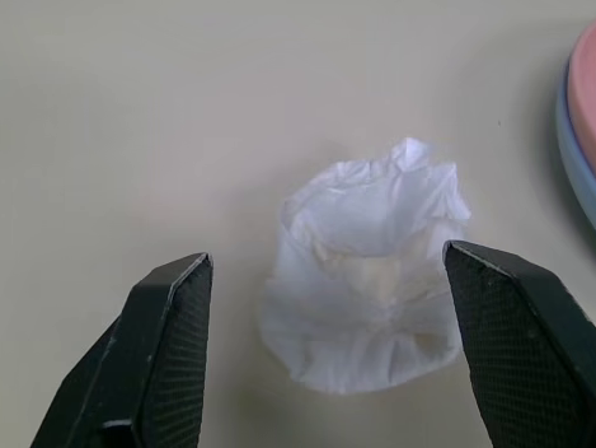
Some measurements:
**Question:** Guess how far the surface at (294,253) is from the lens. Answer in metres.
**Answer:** 0.122 metres

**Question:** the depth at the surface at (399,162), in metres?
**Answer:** 0.134 metres

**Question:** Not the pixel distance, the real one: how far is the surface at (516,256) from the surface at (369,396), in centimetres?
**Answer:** 5.2 centimetres

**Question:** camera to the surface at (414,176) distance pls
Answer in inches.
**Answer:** 5.1 inches

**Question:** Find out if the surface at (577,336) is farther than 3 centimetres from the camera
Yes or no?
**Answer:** Yes

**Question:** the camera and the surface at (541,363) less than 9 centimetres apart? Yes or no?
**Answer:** Yes

